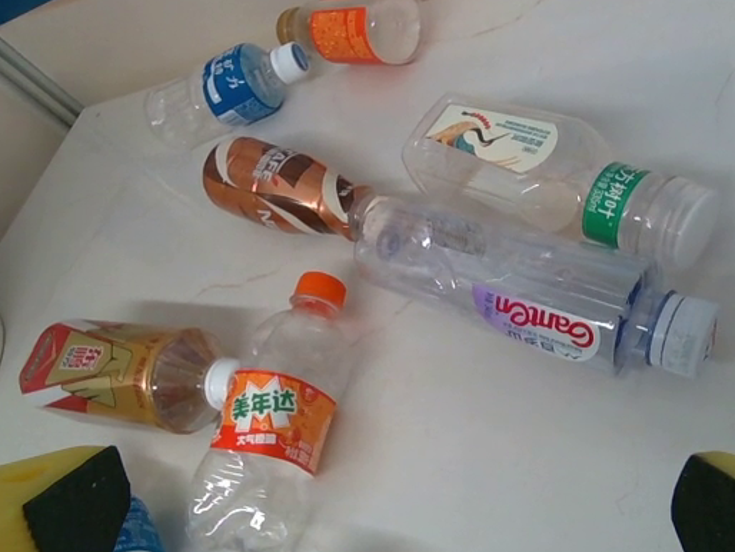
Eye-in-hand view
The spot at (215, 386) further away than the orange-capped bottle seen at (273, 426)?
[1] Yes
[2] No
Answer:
[1] Yes
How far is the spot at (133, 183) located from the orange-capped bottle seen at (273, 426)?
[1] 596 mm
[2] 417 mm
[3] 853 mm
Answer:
[2] 417 mm
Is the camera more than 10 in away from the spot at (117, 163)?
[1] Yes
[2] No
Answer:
[1] Yes
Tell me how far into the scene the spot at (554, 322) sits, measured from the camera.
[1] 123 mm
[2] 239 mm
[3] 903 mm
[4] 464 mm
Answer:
[2] 239 mm
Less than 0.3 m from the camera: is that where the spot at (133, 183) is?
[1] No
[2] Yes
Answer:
[1] No
